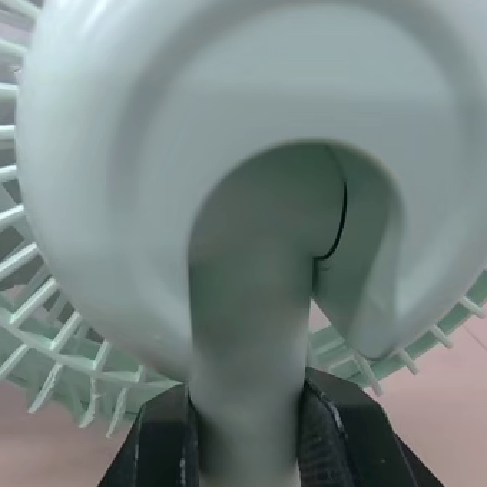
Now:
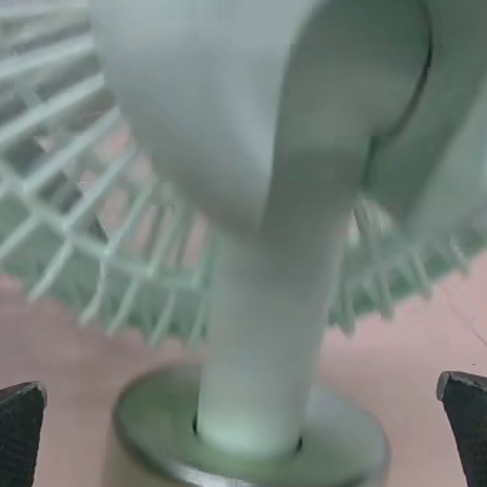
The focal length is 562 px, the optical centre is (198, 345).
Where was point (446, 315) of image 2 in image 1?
[485, 363]
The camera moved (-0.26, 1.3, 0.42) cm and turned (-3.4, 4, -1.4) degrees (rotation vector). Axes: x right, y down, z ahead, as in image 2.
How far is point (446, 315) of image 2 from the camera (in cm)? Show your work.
Same point in image 1: (485, 363)
Lens distortion: small
Corrected for the turn = (485, 363) rotated by (3.4, -4, 1.4) degrees = (437, 336)
Shift in y = 336 − 315 = 21 px
Pixels from centre = 336 − 345 = -9 px
Depth = (focal length × move down − pixels from centre × move ahead) ÷ shift = (562 × 1.3 − (-9) × 0.42) ÷ 21 = (730.6 − (-3.78)) ÷ 21 = 734.38 ÷ 21 = 35.0 cm
